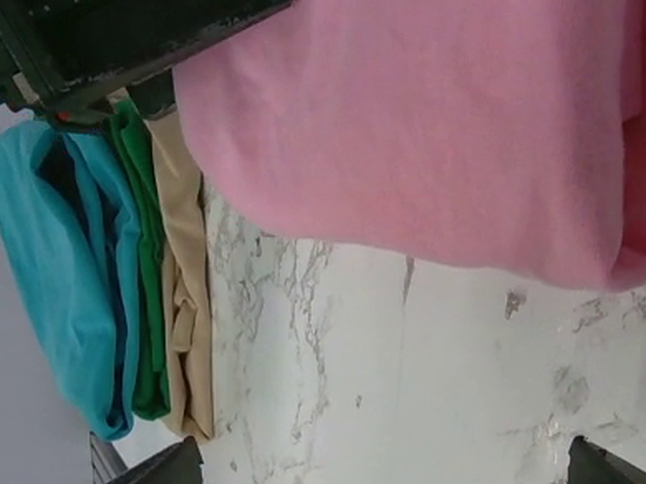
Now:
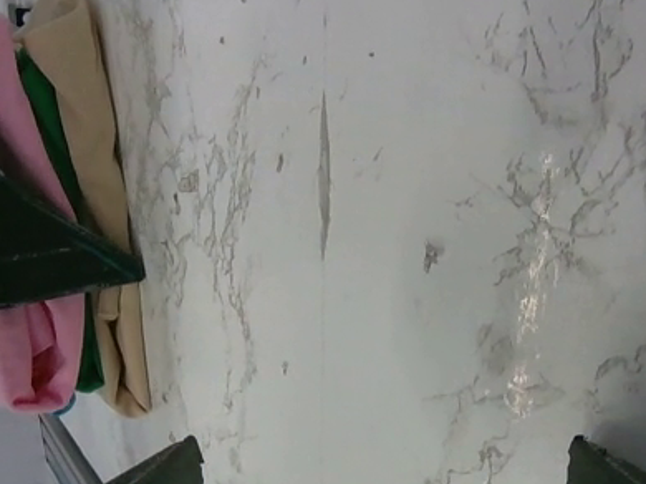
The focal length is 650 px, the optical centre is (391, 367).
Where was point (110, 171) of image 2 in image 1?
[193, 215]
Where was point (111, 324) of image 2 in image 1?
[182, 355]
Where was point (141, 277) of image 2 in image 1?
[215, 313]
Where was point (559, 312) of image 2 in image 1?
[634, 358]
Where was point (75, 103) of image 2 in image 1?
[168, 153]
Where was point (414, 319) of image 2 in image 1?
[493, 360]
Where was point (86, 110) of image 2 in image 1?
[178, 159]
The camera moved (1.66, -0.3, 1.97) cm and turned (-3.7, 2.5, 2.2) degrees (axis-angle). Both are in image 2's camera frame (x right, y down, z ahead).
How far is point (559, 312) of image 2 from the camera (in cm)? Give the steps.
Same point in image 1: (634, 358)
Lens distortion: small
Without the rotation = (634, 358) rotated by (3.7, -2.5, -2.2) degrees = (602, 308)
Parallax in x = 602 - 559 = 43 px
Pixels from centre = 602 - 391 = 211 px
Depth = (focal length * move right - pixels from centre * move ahead) / parallax = (650 * 1.66 - 211 * 1.97) / 43 = (1079 - 415.67) / 43 = 663.33 / 43 = 15.4 cm
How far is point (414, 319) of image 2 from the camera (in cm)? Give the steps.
Same point in image 1: (493, 360)
Lens distortion: small
Without the rotation = (493, 360) rotated by (3.7, -2.5, -2.2) degrees = (463, 315)
Parallax in x = 463 - 414 = 49 px
Pixels from centre = 463 - 391 = 72 px
Depth = (focal length * move right - pixels from centre * move ahead) / parallax = (650 * 1.66 - 72 * 1.97) / 49 = (1079 - 141.84) / 49 = 937.16 / 49 = 19.1 cm
